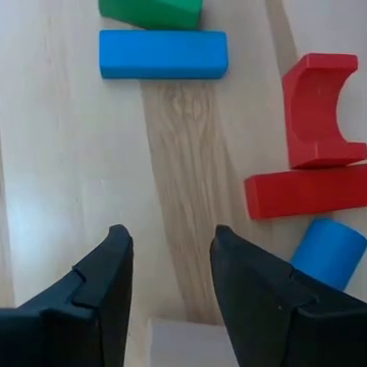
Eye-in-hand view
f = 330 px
Prompt: how about the red arch @ 320,107, is it farther than 9 cm from the camera
Response: yes

Prompt: Tell me the distance from the viewpoint to pixel 73,146. In cm, please. Round it.
Response: 19

Prompt: What distance is pixel 210,102 from the camera at in cm? Round it.
Response: 21

Prompt: Find the distance between the blue cylinder @ 329,251 and the camera. In cm, please. Round it.
Response: 18

